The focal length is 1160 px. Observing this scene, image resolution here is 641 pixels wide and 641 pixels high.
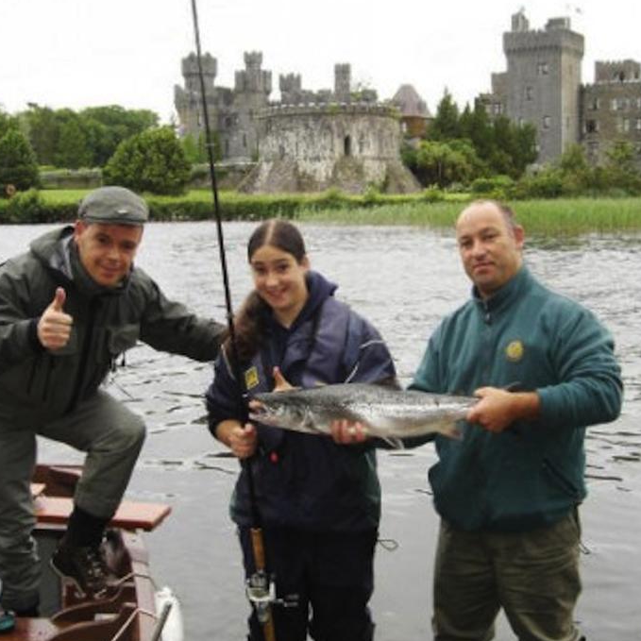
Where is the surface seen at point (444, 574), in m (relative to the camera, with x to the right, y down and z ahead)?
(0.57, 1.18, 5.37)

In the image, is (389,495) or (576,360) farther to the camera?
(389,495)

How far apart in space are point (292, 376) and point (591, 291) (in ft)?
77.6

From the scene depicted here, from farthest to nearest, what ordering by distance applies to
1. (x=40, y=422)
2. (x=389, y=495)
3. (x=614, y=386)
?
1. (x=389, y=495)
2. (x=40, y=422)
3. (x=614, y=386)

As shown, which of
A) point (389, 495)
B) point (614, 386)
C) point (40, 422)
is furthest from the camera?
point (389, 495)

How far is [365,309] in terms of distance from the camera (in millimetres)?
26396

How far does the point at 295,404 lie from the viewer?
4898 millimetres

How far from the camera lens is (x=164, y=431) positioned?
14.2 meters

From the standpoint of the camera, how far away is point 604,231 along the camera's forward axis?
4730cm

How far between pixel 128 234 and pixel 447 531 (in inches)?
79.6

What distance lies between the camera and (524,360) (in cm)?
492

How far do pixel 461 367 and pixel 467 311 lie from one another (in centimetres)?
28

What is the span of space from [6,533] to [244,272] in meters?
30.1

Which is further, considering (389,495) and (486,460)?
(389,495)

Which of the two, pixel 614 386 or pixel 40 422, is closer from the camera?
pixel 614 386

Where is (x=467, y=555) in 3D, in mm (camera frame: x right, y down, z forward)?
(669, 1067, 5253)

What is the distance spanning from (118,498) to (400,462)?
6.71m

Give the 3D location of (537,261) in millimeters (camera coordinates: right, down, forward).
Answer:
(6715, -1810, 35903)

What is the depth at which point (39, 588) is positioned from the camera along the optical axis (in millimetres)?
5912

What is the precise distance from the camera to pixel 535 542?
500 cm

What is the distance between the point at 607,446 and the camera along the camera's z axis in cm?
1289

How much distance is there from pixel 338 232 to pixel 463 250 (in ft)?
165

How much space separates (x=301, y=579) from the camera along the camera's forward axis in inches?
220
